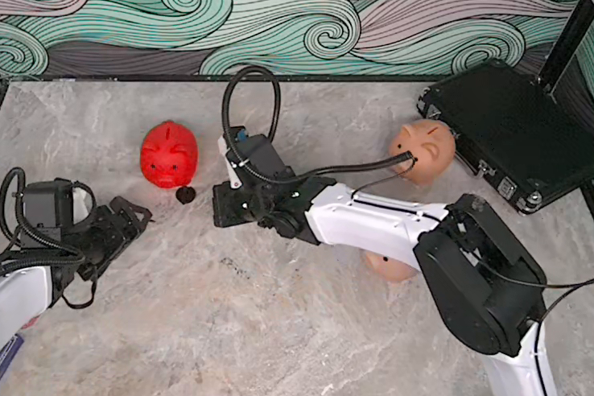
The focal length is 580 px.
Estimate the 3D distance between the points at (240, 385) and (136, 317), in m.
0.19
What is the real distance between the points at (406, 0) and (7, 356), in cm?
92.7
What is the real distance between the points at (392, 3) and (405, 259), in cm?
67.7
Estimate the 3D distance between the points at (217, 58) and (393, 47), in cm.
36.9
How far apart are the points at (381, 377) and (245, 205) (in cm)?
32.0
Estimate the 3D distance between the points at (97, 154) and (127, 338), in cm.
36.7
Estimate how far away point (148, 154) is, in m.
1.00
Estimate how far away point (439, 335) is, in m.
0.89
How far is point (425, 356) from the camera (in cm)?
87.0
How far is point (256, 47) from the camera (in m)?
1.21
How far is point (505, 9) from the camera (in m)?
1.15
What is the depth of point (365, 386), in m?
0.84
